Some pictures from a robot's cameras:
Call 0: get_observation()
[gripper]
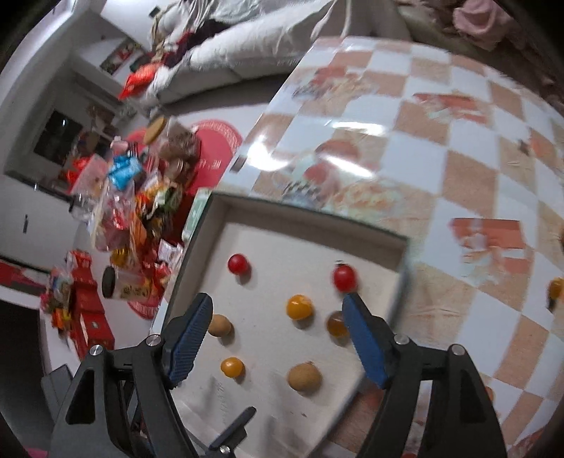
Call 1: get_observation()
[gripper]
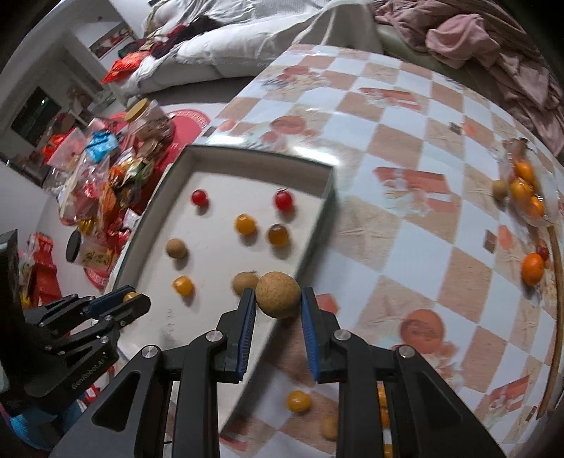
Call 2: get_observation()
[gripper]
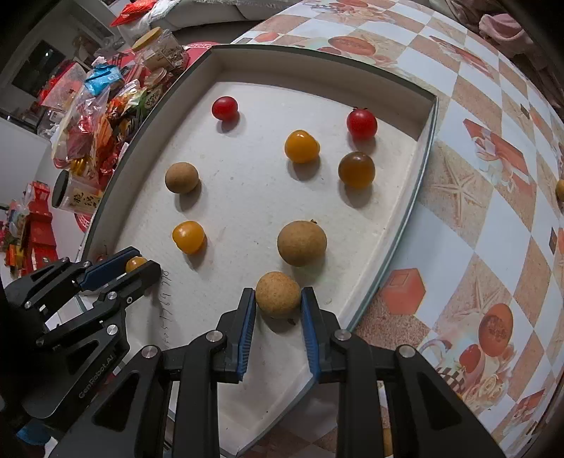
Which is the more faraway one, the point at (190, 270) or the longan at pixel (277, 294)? the point at (190, 270)
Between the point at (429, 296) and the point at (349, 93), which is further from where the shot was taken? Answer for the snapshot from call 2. the point at (349, 93)
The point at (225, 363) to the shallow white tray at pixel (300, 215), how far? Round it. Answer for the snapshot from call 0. approximately 16 cm
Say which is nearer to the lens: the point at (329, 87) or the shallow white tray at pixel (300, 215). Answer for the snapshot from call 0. the shallow white tray at pixel (300, 215)
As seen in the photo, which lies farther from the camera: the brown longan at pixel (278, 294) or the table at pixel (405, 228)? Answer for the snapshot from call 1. the table
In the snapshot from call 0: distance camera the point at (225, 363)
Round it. approximately 19 cm
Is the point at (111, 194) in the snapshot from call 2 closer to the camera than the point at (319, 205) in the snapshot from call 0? yep
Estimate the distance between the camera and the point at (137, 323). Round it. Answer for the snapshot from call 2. approximately 15 cm
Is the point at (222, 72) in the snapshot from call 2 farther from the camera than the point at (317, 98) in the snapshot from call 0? nope
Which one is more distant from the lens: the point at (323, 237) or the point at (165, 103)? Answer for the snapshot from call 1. the point at (165, 103)
